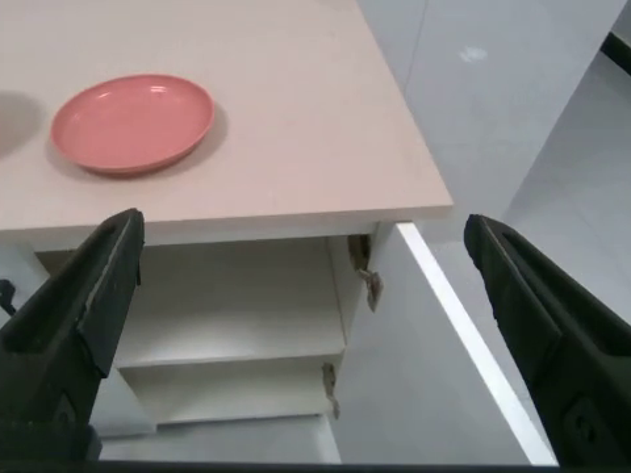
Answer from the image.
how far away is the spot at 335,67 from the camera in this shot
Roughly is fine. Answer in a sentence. The range from the camera to the spot at 335,67 is 562 millimetres.
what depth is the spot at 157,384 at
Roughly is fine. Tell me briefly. The scene depth at the spot at 157,384 is 926 millimetres.
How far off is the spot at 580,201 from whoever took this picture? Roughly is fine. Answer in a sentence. From the look of it, the spot at 580,201 is 1512 millimetres from the camera.
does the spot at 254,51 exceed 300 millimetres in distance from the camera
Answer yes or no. yes
